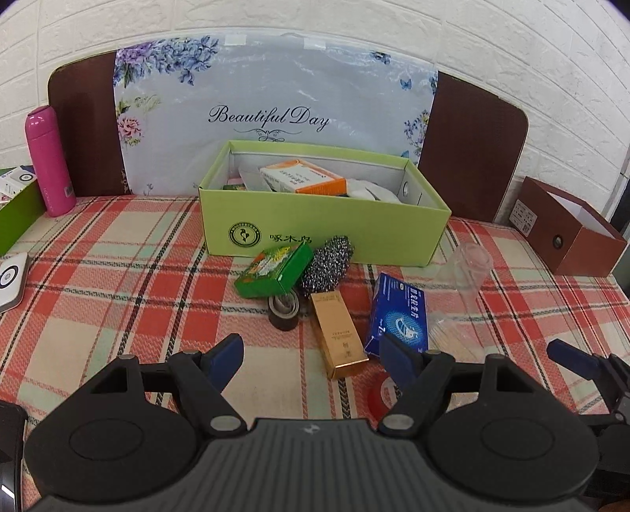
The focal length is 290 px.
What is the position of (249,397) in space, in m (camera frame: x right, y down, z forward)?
(-0.049, 0.105, 0.216)

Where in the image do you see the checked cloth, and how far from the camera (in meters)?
(118, 315), 0.248 meters

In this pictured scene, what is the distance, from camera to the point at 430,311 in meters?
0.31

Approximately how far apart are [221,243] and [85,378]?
0.21 m

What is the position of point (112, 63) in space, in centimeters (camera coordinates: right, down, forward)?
(-29.5, -30.3, 27.9)

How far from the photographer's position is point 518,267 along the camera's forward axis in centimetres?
39.2

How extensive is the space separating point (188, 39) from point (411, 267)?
43.8 centimetres

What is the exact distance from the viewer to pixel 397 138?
39.8 centimetres

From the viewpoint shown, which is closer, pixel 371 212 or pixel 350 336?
pixel 350 336

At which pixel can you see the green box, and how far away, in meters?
(323,232), 0.313 meters

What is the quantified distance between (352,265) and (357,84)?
0.25 meters

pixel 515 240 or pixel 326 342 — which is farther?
pixel 515 240

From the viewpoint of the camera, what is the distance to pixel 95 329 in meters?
0.23

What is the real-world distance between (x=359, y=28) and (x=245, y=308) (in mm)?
400

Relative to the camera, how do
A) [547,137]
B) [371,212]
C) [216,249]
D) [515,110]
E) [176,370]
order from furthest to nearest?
[547,137] → [515,110] → [216,249] → [371,212] → [176,370]

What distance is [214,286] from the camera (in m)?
0.30

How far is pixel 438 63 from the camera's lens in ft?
1.11

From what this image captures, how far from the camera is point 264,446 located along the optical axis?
0.05m

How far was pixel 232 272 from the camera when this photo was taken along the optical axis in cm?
31.4

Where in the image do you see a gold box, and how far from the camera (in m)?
[341, 335], 0.244 m
